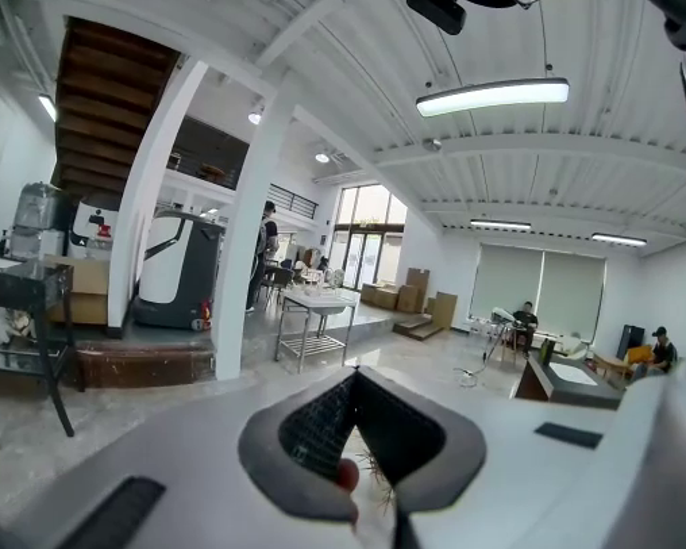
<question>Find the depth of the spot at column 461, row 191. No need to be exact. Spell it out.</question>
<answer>ten feet</answer>
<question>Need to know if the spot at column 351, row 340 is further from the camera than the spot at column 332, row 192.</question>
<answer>nope</answer>
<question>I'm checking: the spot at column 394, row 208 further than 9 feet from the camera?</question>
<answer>yep</answer>
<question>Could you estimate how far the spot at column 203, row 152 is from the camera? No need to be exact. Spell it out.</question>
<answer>seventeen feet</answer>
